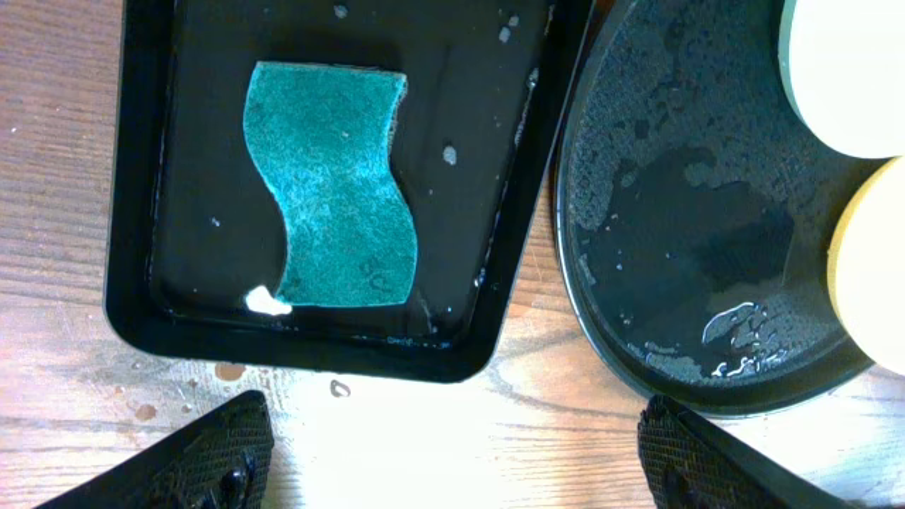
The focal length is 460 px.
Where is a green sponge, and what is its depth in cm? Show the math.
Position in the image: (318, 106)
Edge pixels: (321, 65), (338, 306)
Apparent size = sqrt((338 - 321)**2 + (306 - 65)**2) = 242 px
Physical size ~ 12.7 cm
Distance = focal length * physical size / apparent size = 460 * 12.7 / 242 = 24.1 cm
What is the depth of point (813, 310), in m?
0.355
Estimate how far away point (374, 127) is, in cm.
23.8
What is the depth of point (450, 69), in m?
0.241
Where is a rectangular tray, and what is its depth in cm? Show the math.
Position in the image: (195, 224)
Edge pixels: (115, 163), (538, 192)
Apparent size = sqrt((538 - 115)**2 + (192 - 163)**2) = 424 px
Physical size ~ 19.8 cm
Distance = focal length * physical size / apparent size = 460 * 19.8 / 424 = 21.5 cm
